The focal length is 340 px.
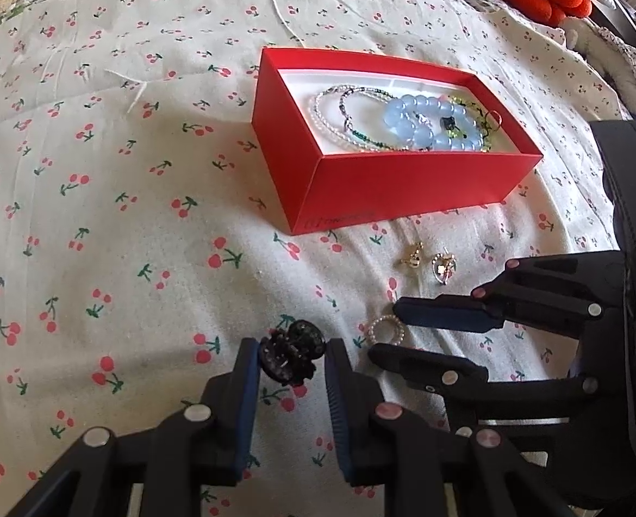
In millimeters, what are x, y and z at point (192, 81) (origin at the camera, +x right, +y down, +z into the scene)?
(-85, -124, 197)

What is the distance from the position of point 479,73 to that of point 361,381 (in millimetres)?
378

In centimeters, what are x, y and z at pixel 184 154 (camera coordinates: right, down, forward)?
(-7.2, -5.7, 16.6)

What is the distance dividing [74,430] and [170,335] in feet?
0.209

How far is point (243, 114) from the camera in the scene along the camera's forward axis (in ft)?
0.659

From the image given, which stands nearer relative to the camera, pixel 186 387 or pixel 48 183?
pixel 186 387

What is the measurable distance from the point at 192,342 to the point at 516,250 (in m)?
0.215

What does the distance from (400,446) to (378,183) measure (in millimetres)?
118

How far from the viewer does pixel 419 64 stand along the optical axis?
201 millimetres

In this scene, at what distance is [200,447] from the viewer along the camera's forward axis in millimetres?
66

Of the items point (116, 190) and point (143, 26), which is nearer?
point (116, 190)

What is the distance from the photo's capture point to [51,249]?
0.426 ft

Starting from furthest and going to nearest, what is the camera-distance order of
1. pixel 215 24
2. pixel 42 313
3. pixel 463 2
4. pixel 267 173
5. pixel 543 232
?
pixel 463 2 > pixel 215 24 > pixel 543 232 > pixel 267 173 > pixel 42 313

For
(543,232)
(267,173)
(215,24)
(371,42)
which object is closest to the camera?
(267,173)

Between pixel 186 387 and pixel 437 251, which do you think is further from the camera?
pixel 437 251

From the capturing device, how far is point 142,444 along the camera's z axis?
6.4 cm

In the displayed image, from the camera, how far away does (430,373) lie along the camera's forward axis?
0.133 metres

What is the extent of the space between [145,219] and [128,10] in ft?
0.821

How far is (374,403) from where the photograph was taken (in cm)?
8.4

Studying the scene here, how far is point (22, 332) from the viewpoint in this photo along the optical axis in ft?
0.359

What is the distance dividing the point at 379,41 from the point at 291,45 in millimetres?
111

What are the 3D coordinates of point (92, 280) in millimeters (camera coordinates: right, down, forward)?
(-104, 10, 129)

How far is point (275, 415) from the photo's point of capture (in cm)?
12.5
